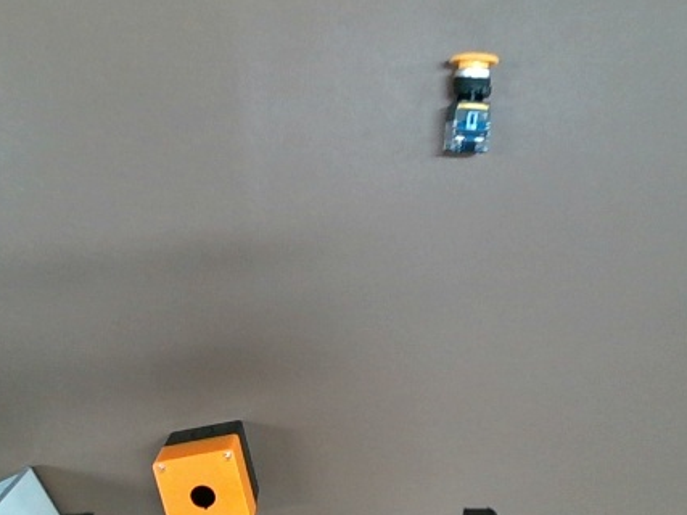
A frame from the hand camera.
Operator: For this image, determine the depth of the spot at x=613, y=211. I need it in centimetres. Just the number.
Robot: 55.4
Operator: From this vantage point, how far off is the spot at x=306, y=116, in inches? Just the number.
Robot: 21.1
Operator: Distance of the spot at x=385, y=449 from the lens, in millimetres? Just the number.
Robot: 583
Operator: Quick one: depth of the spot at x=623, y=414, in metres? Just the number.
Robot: 0.584
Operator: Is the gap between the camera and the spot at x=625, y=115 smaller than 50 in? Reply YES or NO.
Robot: YES
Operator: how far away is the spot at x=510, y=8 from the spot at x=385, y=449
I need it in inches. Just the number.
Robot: 15.8
